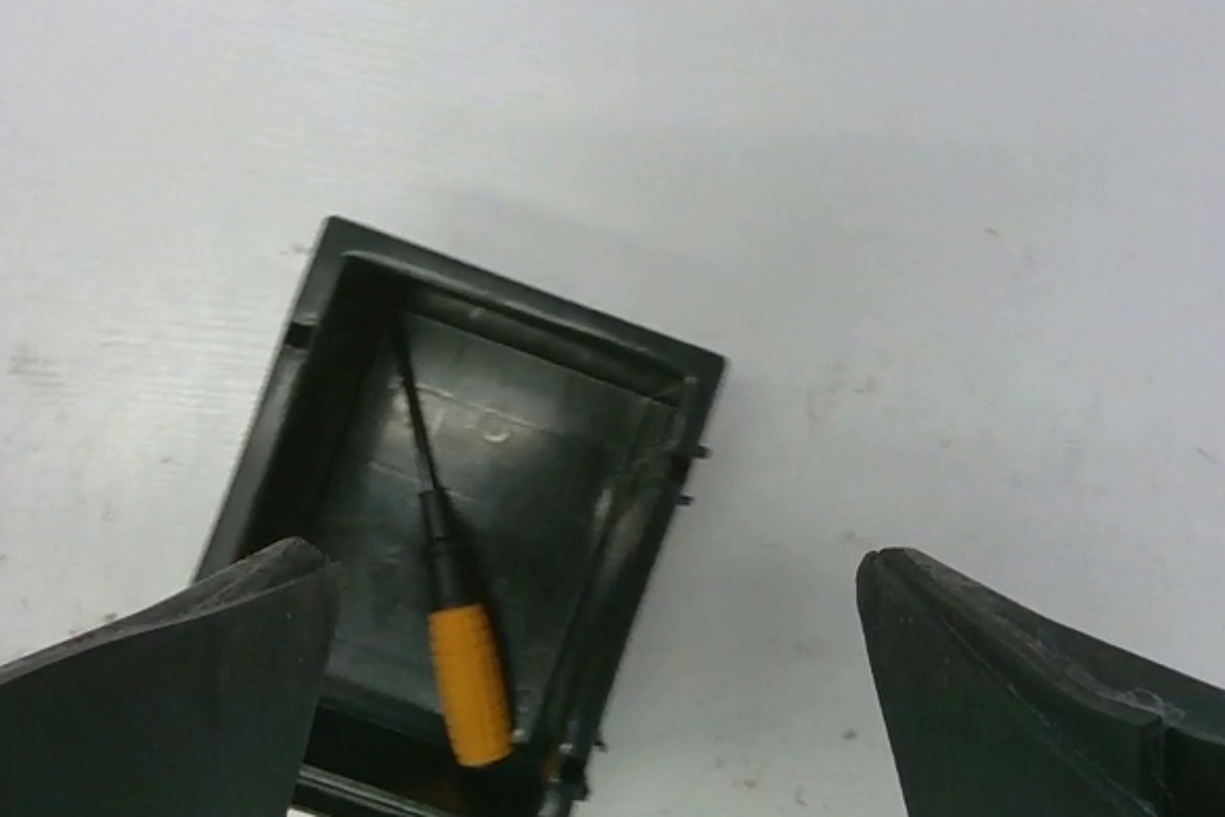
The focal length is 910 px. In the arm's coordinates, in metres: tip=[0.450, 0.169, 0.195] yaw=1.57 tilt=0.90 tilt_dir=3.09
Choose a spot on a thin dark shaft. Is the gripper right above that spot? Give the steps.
Thin dark shaft: at (401, 340)
Where the gripper would land: (567, 505)
Offset right in the image ~ -0.060 m
Offset up in the image ~ 0.059 m
Image right, in the arm's axes = (cos(yaw), sin(yaw)) = (cos(1.57), sin(1.57)) = (0.001, 1.000)
Image up, in the arm's axes = (-sin(yaw), cos(yaw)) = (-1.000, 0.001)
Move = offset right * image right + offset up * image up = -0.060 * (0.001, 1.000) + 0.059 * (-1.000, 0.001) = (-0.059, -0.060) m
Goal = tip + move = (0.450, 0.169) + (-0.059, -0.060) = (0.391, 0.109) m
Length of the move = sqrt((-0.059)**2 + (-0.060)**2) = 0.084 m
Lined up (within 0.02 m)? 0.084 >= 0.02, so no
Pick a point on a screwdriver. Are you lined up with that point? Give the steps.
Screwdriver: at (461, 642)
Where the gripper would land: (567, 505)
Offset right in the image ~ -0.036 m
Offset up in the image ~ -0.045 m
Image right, in the arm's axes = (cos(yaw), sin(yaw)) = (cos(1.57), sin(1.57)) = (0.001, 1.000)
Image up, in the arm's axes = (-sin(yaw), cos(yaw)) = (-1.000, 0.001)
Move = offset right * image right + offset up * image up = -0.036 * (0.001, 1.000) + (-0.045) * (-1.000, 0.001) = (0.045, -0.036) m
Goal = tip + move = (0.450, 0.169) + (0.045, -0.036) = (0.495, 0.133) m
Length of the move = sqrt(0.045**2 + (-0.036)**2) = 0.058 m
Lined up (within 0.02 m)? 0.058 >= 0.02, so no
